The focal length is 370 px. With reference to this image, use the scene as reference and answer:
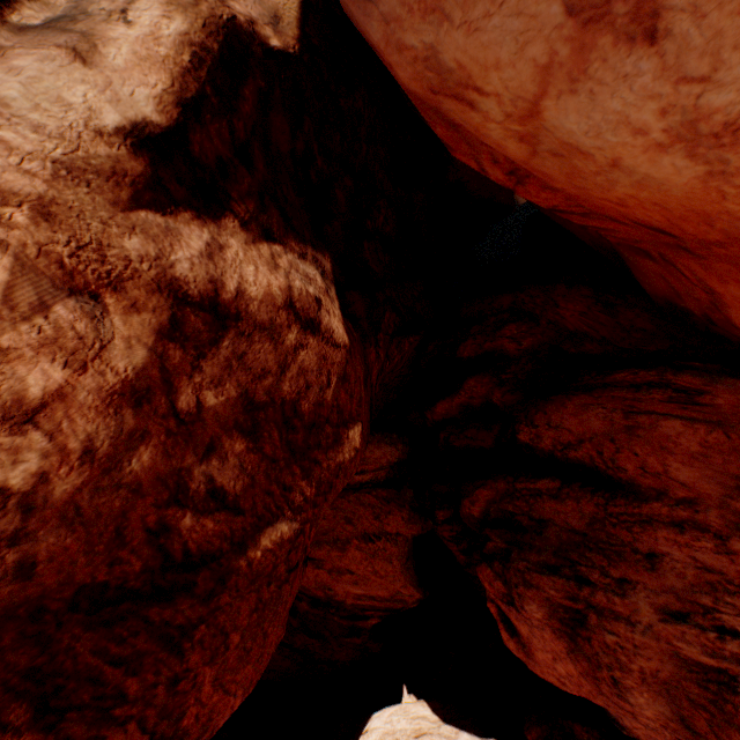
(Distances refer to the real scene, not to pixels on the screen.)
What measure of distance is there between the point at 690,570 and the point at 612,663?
1.97 m

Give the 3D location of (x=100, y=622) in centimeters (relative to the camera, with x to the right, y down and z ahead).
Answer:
(-261, 244, 357)

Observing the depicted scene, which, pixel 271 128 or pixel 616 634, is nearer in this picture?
pixel 271 128

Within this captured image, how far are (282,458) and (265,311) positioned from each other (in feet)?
6.92

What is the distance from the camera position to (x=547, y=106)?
3244 millimetres

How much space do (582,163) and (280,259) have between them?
3825mm

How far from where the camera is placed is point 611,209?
4.28 metres

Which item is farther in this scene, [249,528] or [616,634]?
[616,634]

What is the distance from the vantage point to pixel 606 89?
288 cm

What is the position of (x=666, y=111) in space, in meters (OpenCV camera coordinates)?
(2.21, -1.92, 2.75)

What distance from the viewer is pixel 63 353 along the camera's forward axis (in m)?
3.02

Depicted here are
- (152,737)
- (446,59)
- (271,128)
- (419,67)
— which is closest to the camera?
(446,59)

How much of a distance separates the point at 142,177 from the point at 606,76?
14.0 feet

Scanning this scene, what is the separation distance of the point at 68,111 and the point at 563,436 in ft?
27.3

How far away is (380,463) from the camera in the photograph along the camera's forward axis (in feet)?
40.1

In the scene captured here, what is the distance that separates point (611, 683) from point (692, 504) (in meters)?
3.23

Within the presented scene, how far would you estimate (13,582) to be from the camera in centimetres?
284

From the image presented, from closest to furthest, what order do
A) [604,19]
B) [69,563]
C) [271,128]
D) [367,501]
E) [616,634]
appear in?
[604,19] → [69,563] → [271,128] → [616,634] → [367,501]

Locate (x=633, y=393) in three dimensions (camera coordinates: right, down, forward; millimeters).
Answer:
(4793, 432, 6742)

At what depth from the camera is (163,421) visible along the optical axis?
3699mm

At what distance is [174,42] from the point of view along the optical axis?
13.5 feet

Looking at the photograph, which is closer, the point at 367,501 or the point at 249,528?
the point at 249,528

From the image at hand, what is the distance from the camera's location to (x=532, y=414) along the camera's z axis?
7.64 meters
